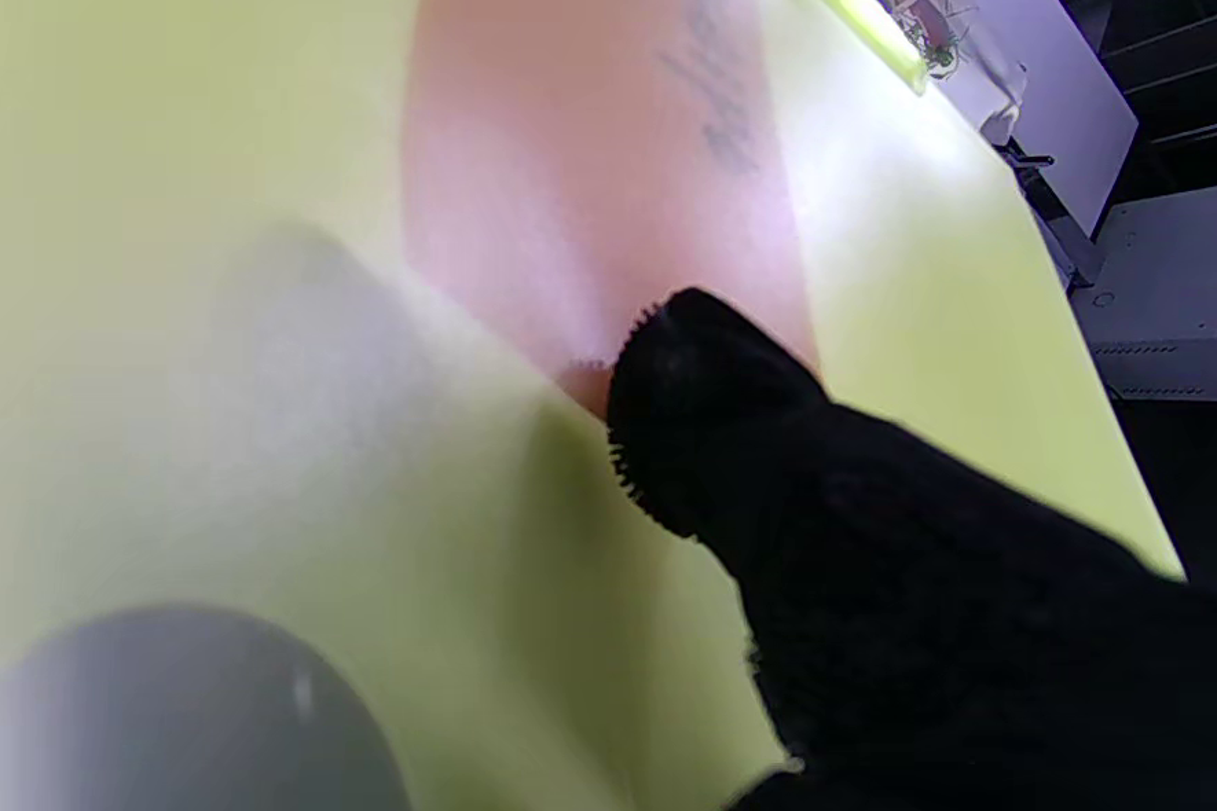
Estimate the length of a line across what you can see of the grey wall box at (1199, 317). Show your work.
Physical size ≈ 61.3 cm
Edges: (1177, 193), (1214, 401)
Size in the image = √((1214 - 1177)² + (401 - 193)²) = 211 px
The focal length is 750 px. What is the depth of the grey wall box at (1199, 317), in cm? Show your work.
Distance from the camera = focal length × physical size / size in the image = 750 × 61.3 / 211 = 217.9 cm
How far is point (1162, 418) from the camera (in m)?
2.261
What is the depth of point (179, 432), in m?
0.086
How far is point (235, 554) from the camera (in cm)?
8.6
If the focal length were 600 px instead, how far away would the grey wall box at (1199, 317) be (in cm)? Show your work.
Distance from the camera = focal length × physical size / size in the image = 600 × 61.3 / 211 = 174.3 cm
